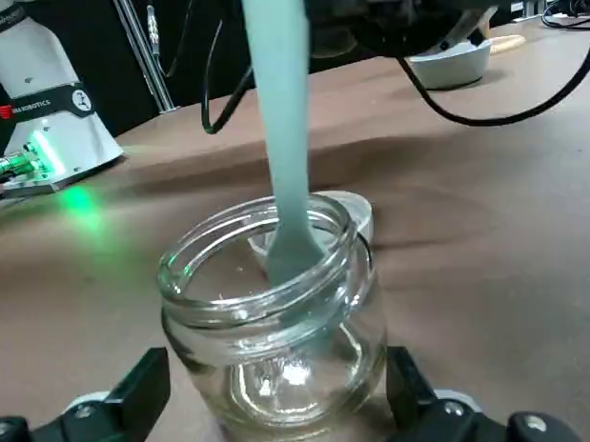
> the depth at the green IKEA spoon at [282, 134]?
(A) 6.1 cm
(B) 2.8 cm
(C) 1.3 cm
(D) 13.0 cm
D
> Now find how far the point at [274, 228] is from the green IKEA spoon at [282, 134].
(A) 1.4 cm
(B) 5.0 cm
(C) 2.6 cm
B
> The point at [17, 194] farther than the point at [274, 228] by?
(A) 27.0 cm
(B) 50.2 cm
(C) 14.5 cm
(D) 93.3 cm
B
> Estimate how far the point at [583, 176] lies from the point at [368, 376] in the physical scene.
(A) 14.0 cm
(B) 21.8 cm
B
